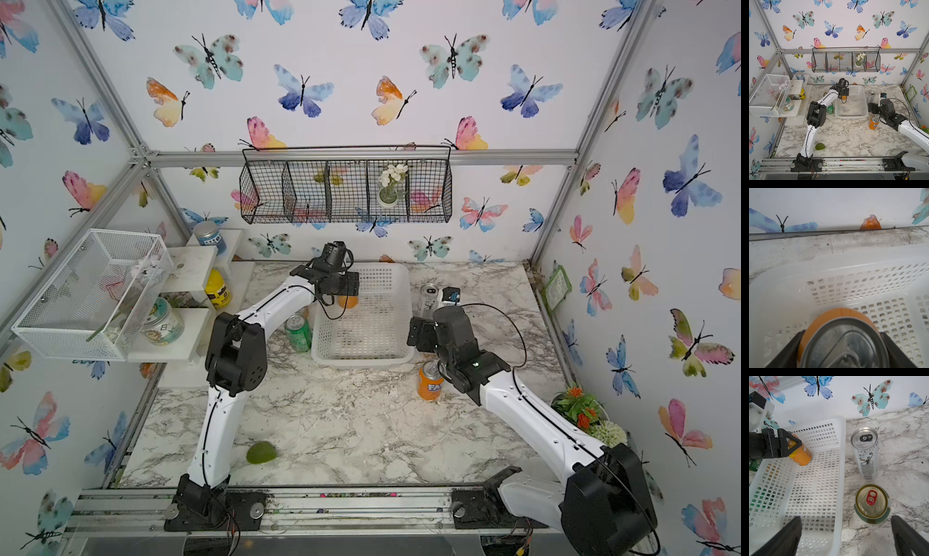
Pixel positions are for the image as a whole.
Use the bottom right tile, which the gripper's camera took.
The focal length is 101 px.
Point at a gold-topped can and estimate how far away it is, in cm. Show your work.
Location: (871, 503)
Edge pixels: (855, 502), (890, 506)
Size in the image = sqrt((890 - 855)**2 + (506 - 502)**2) = 35 px
True size ~ 5.8 cm
Distance = focal length * true size / size in the image = 101 * 5.8 / 35 = 16.7 cm
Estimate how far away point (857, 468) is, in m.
0.335
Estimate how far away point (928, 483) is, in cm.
26.2
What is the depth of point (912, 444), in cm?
32.5
